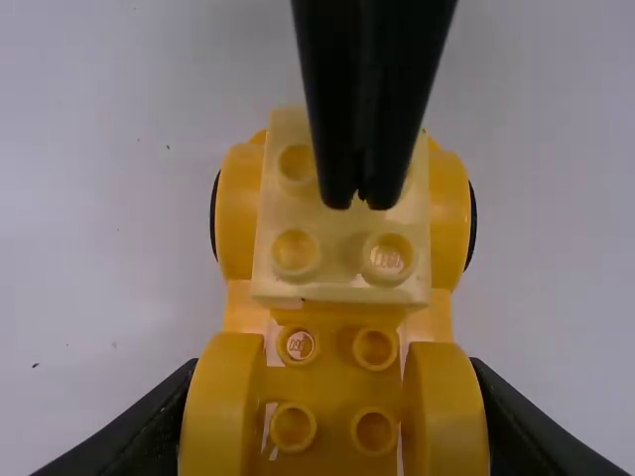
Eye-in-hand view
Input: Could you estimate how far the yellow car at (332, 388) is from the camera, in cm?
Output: 7.9 cm
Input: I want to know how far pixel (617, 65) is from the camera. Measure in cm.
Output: 12.9 cm
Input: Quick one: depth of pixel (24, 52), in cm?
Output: 14.5 cm
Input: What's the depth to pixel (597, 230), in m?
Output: 0.112 m
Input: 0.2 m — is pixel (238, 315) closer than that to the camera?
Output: Yes
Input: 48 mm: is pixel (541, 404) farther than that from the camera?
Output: Yes
